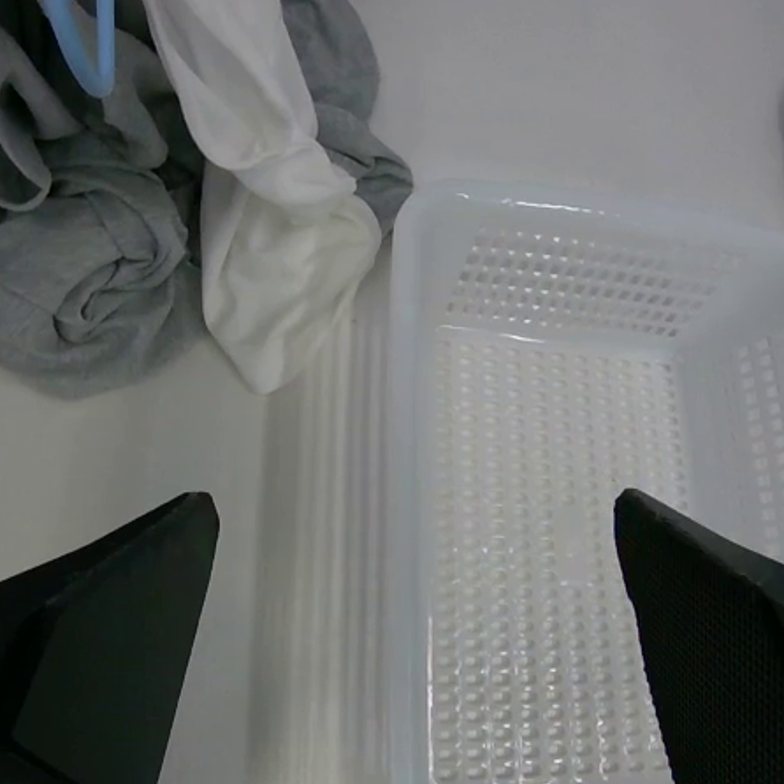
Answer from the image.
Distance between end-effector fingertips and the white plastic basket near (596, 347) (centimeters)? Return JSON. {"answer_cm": 34.1}
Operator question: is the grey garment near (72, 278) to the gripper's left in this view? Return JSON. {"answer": true}
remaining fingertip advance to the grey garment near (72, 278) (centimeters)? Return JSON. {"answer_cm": 19.4}
